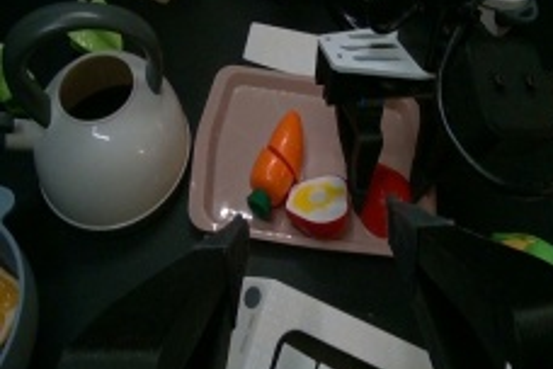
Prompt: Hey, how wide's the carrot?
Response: About 1.3 in

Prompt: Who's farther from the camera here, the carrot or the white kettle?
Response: The carrot

